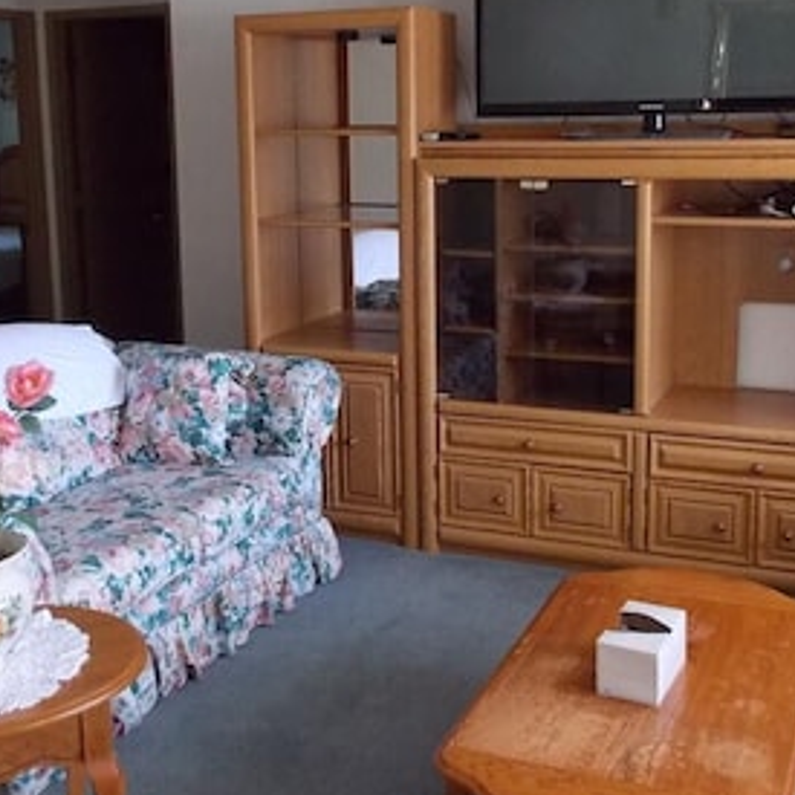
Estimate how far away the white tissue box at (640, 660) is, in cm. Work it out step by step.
Opposite edges: (641, 601), (641, 705)
Physical span ~ 19.2 cm
Span in the image = 705 - 601 = 104 px
Focal length ~ 1270 px
Distance = focal length * physical span / span in the image = 1270 * 19.2 / 104 = 234.5 cm
